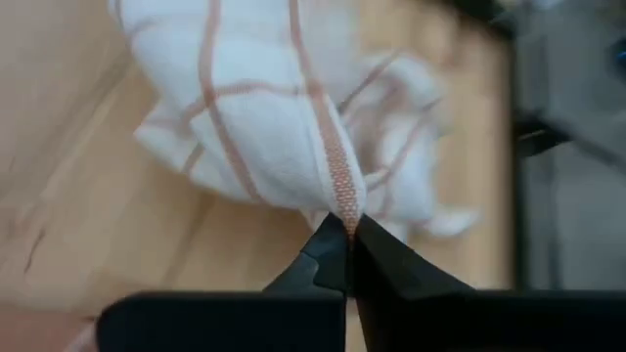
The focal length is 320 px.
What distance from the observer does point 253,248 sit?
0.247 m

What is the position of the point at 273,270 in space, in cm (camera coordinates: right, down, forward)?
(-3.1, 7.4, 24.7)

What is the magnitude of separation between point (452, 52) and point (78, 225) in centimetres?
46.1

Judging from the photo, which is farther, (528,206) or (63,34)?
(528,206)

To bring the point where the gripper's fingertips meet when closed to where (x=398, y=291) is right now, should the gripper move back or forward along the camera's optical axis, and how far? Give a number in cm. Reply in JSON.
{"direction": "back", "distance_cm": 5.1}

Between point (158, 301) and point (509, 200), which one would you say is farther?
point (509, 200)

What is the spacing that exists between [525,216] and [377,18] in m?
0.297

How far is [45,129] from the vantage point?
0.731 ft

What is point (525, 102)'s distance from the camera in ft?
1.386

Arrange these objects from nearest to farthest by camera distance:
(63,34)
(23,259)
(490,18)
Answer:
(23,259), (63,34), (490,18)

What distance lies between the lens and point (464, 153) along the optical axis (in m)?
0.374

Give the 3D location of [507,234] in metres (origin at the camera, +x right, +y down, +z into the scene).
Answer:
(0.219, 0.066, 0.355)

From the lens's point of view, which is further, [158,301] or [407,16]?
[407,16]

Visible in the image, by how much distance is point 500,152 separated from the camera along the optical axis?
39.9 centimetres

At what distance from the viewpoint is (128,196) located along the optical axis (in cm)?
22.7

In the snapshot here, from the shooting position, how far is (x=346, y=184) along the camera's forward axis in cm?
10.5

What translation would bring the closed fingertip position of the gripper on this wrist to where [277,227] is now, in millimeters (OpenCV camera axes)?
(-40, 24, 151)

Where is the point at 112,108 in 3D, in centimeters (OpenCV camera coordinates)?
(-15.6, -5.3, 24.5)

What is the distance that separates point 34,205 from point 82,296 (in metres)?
0.068

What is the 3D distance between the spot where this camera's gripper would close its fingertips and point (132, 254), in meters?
0.175

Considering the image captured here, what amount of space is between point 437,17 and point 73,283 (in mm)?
508

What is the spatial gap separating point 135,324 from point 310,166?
85 millimetres

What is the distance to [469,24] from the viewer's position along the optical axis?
0.472 metres

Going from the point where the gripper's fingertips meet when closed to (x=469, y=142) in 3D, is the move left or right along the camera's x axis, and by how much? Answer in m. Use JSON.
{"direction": "right", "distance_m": 0.179}

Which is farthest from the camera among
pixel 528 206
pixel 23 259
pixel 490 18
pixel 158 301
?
pixel 490 18

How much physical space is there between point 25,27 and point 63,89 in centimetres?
5.8

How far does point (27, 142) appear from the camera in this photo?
8.50 inches
